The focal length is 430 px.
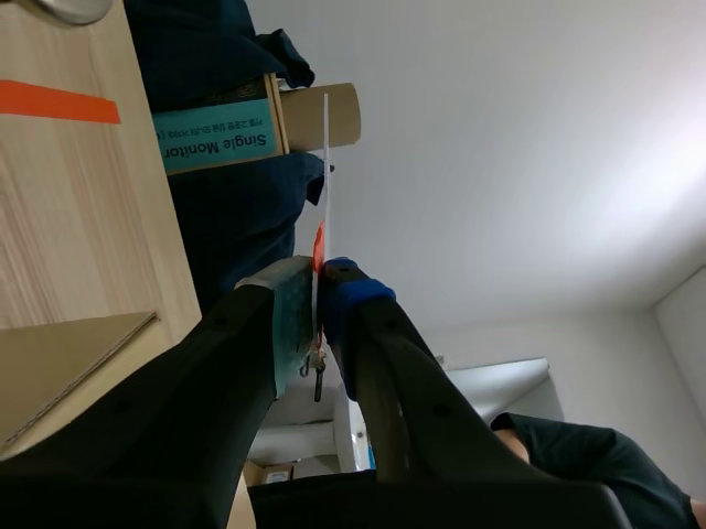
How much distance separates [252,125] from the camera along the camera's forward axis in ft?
1.653

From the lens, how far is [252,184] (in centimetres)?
49.5

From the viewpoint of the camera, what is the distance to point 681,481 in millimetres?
2049

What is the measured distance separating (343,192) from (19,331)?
1.171 meters

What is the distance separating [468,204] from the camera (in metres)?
1.421

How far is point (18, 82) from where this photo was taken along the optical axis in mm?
260

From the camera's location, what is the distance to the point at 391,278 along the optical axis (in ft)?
6.117

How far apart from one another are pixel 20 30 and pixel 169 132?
0.223 m

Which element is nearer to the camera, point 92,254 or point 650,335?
point 92,254

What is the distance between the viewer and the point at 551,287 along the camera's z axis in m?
2.024

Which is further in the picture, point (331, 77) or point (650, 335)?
point (650, 335)

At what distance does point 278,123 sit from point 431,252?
124.8cm

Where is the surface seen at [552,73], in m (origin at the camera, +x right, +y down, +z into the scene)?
(0.448, -0.440, 0.996)

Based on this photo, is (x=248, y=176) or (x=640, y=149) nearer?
(x=248, y=176)

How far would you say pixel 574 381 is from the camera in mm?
2309

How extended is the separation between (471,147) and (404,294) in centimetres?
96.0

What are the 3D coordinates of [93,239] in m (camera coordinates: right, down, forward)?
(-0.194, -0.016, 0.311)

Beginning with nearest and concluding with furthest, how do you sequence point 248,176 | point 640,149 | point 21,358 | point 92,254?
1. point 21,358
2. point 92,254
3. point 248,176
4. point 640,149

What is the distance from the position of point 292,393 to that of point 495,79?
205.6 centimetres

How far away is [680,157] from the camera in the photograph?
1.263m

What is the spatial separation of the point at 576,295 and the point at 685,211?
0.716m

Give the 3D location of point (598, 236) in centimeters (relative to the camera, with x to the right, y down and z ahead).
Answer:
(91.2, -9.7, 163.8)

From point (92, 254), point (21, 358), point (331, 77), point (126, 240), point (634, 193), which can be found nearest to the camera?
point (21, 358)
